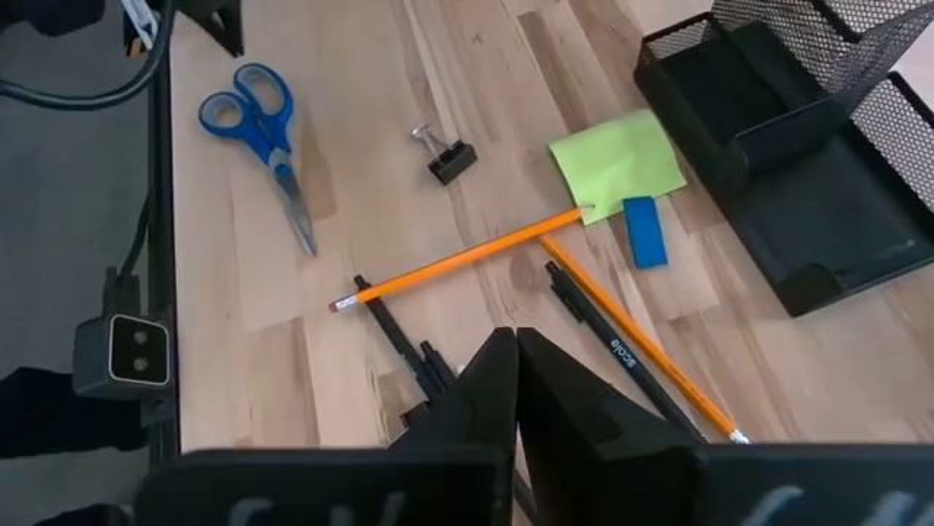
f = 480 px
Measure the sideways offset of the orange pencil at <650, 348> from the jaws. Answer in cm.
It comes to 9.3 centimetres right.
Compute the x-y correction (tool frame, no approach) needed to point the gripper at the blue-handled scissors. Answer in cm.
Jog 20.0 centimetres left and 3.3 centimetres up.
Is the gripper to the left of the small blue block in the image?
Yes.
Along the line the hand is pointing, how far ahead of the fingertips does the orange pencil at <650, 348> lie? Answer in cm.
It's 15.2 centimetres.
Along the approach vector, what's the offset from the TCP to the blue-handled scissors? Answer in cm.
It's 31.4 centimetres.
